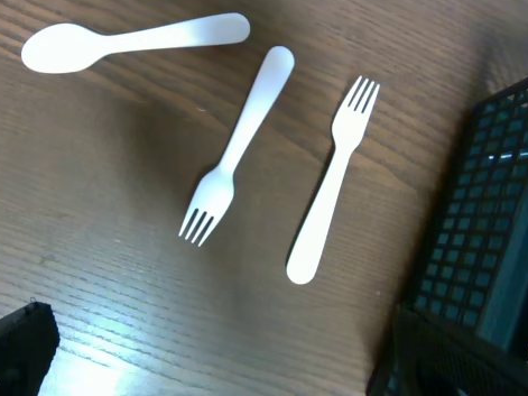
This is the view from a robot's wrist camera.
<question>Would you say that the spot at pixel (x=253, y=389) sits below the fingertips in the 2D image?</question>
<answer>Yes.</answer>
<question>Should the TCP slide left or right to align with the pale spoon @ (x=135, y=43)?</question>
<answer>Left, I think.</answer>
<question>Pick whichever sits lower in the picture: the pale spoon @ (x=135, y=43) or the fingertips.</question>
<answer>In the picture, the fingertips appear lower than the pale spoon @ (x=135, y=43).</answer>
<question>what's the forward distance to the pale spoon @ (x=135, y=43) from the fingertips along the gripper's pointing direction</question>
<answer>20.7 centimeters or so.</answer>
